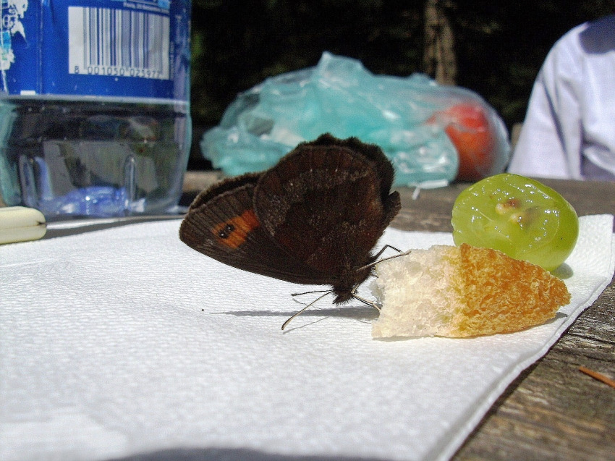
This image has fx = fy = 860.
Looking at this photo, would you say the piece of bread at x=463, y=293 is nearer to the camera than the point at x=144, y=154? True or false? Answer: True.
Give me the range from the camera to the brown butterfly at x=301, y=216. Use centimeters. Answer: Approx. 14.2 cm.
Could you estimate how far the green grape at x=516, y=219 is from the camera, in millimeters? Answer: Approx. 158 mm.
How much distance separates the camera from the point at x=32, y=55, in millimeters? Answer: Approx. 184 mm.
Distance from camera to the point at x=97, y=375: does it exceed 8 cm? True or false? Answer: True.
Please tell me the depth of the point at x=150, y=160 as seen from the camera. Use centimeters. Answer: Approx. 22.5 cm.
